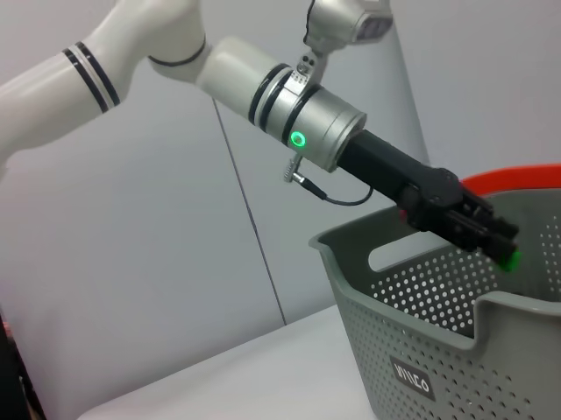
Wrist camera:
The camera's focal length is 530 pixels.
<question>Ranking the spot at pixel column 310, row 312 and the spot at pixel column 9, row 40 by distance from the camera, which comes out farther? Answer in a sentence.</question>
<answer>It's the spot at pixel column 310, row 312.</answer>
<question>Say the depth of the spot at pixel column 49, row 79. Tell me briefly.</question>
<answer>Somewhere near 44.9 cm.</answer>
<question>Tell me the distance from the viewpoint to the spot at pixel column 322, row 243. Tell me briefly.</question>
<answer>About 55.1 cm from the camera.</answer>
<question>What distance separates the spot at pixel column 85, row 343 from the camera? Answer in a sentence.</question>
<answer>That's 81.8 cm.</answer>
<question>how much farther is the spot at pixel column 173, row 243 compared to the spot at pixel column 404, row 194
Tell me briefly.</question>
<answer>Close to 37.3 cm.</answer>
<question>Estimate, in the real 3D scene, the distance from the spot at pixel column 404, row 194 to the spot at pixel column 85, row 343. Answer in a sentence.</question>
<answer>They're about 57.6 cm apart.</answer>
